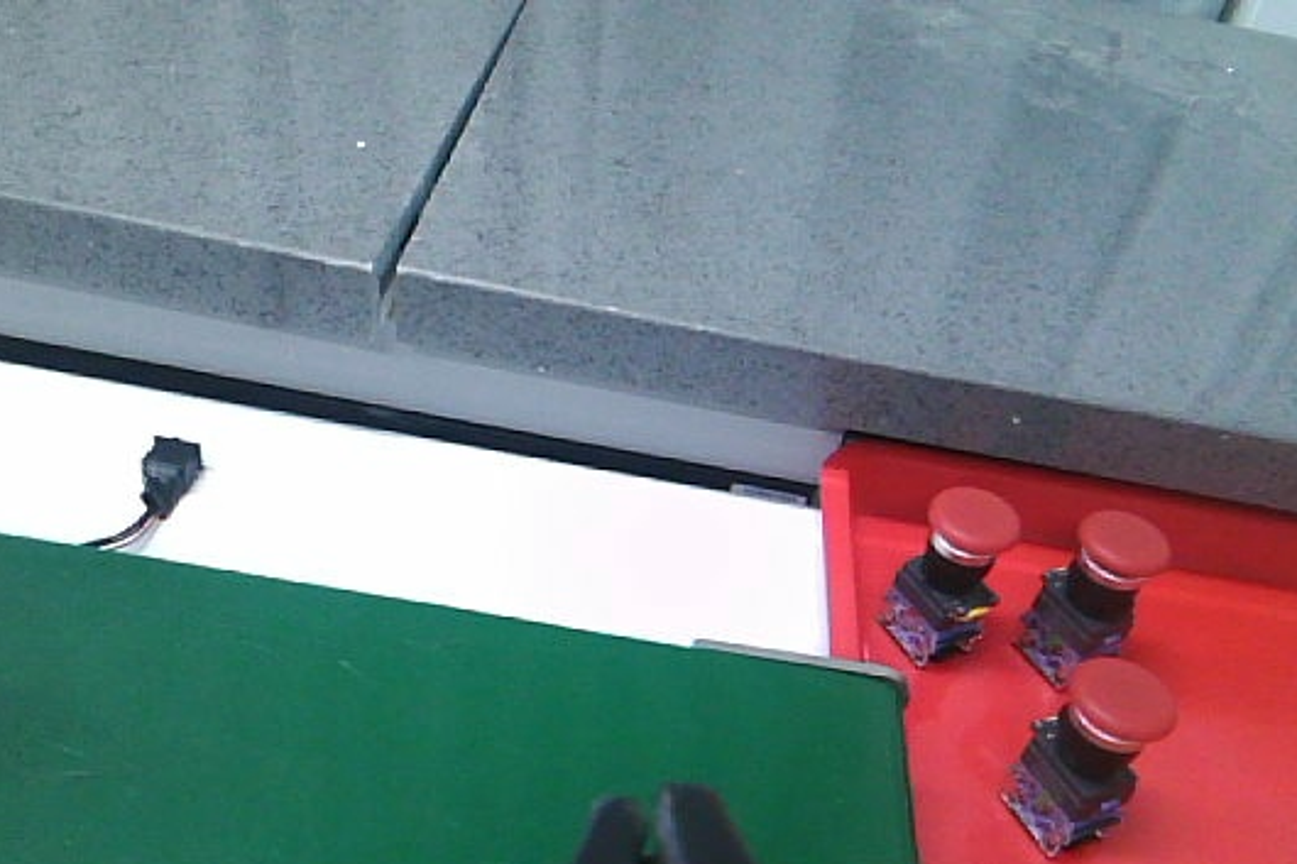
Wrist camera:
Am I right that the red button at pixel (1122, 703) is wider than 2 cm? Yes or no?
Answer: yes
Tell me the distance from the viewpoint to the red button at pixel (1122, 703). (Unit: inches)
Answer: 16.8 in
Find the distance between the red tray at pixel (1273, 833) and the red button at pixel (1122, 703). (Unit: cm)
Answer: 12.4 cm
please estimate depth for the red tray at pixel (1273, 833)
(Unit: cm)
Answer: 49.3 cm
